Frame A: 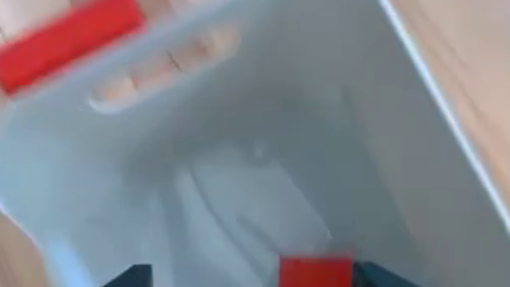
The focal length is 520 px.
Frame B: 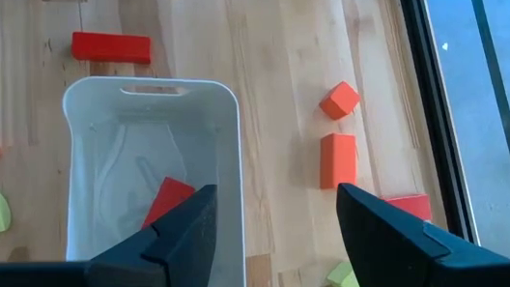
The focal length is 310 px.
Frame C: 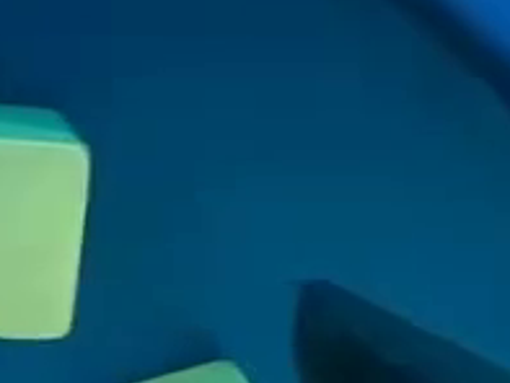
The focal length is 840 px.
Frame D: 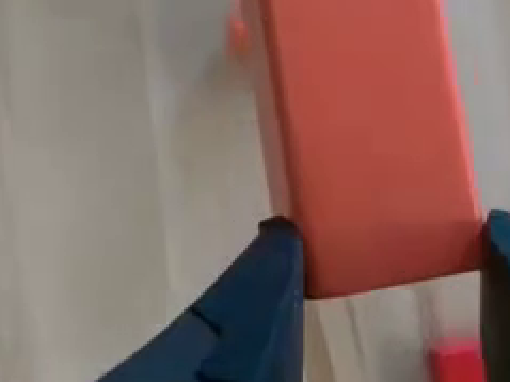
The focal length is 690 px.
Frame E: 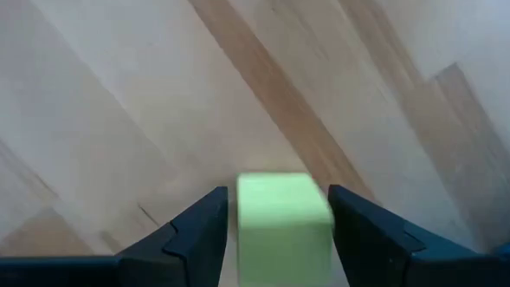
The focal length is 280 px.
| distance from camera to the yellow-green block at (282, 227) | 9.1 centimeters |
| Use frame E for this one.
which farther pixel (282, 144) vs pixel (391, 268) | pixel (282, 144) |
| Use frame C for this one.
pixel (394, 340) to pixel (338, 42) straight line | 8.1 centimeters |
